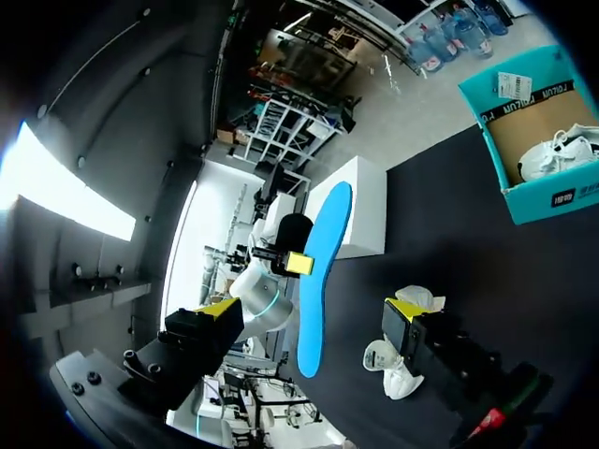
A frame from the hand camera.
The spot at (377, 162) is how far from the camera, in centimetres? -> 204.7 cm
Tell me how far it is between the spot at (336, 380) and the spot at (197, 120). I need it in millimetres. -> 4761 mm
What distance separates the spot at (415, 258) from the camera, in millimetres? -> 470 mm
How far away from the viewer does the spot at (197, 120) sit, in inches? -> 127.2 in
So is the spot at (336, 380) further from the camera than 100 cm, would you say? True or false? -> False
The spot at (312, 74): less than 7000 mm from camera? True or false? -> True
